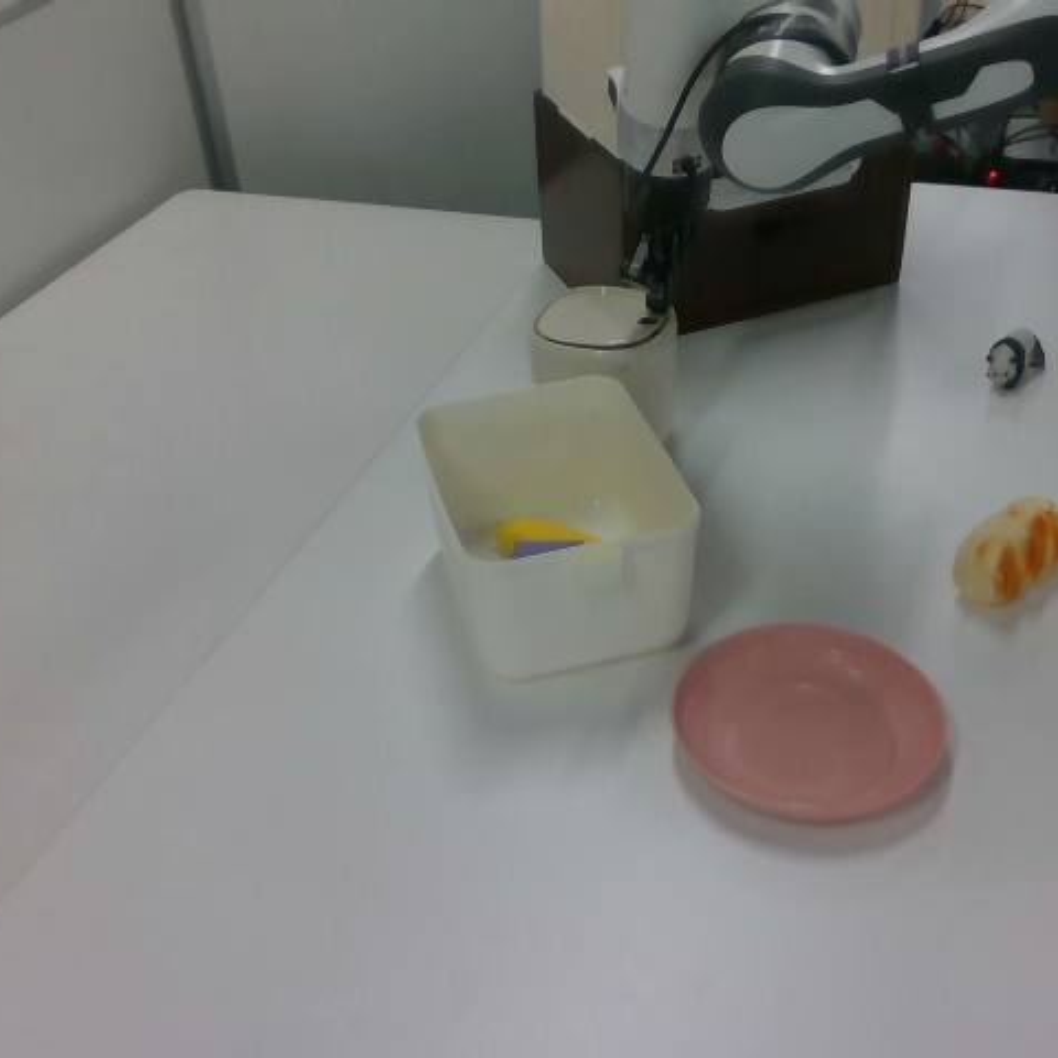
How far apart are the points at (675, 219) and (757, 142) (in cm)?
19.9
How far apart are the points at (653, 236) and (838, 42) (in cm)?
23.5
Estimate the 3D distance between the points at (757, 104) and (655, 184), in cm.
18.8
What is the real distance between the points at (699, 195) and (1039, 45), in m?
0.319
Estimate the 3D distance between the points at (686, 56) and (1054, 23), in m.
0.261
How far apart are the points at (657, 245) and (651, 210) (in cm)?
3.9
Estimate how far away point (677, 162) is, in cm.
108.1
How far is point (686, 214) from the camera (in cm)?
113.6
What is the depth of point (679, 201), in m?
1.122
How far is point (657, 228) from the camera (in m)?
1.145
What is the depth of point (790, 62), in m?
0.941
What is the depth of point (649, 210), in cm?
113.4
